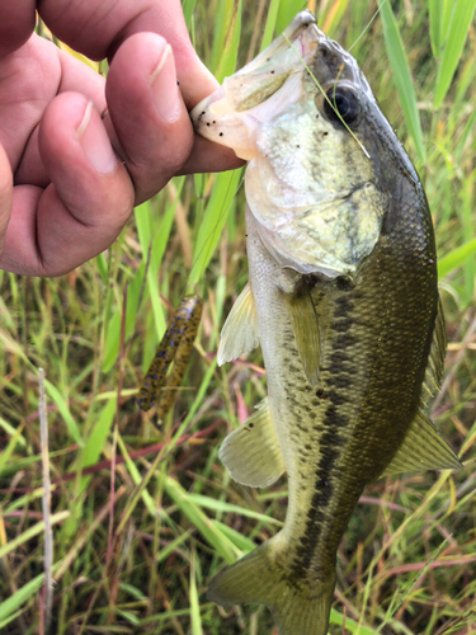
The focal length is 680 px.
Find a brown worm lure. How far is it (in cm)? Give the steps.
Pixel: (169, 354)
Edges: (149, 409), (194, 295)
Span in the image = sqrt((194 - 149)**2 + (409 - 295)**2) = 123 px
True span ~ 3.2 cm
Depth = focal length * true span / span in the image = 680 * 3.2 / 123 = 17.7 cm
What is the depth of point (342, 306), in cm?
16.2
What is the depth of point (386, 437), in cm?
17.0
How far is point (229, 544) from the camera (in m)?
0.195
